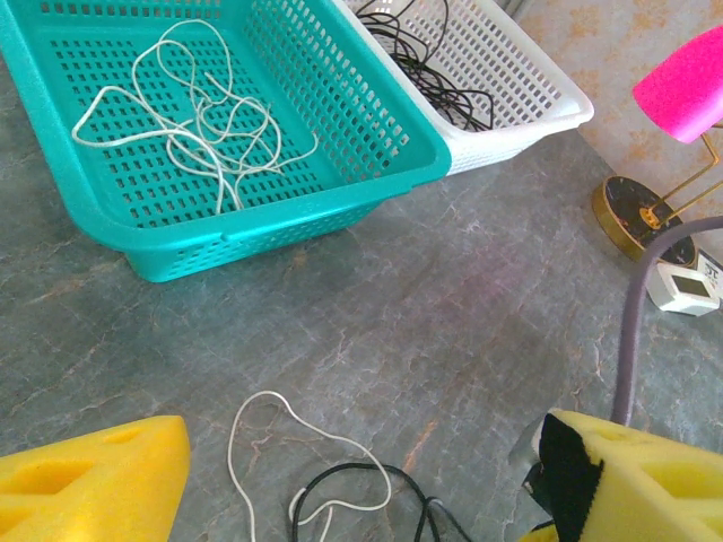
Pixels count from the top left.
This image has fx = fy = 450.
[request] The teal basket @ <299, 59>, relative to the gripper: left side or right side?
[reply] left
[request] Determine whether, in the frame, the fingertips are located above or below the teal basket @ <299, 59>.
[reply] below
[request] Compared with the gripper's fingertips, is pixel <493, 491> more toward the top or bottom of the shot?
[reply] bottom
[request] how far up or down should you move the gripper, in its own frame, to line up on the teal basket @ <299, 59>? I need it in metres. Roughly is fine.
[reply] 0.07 up
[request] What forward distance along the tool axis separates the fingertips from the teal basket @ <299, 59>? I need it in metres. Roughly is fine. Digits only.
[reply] 0.41
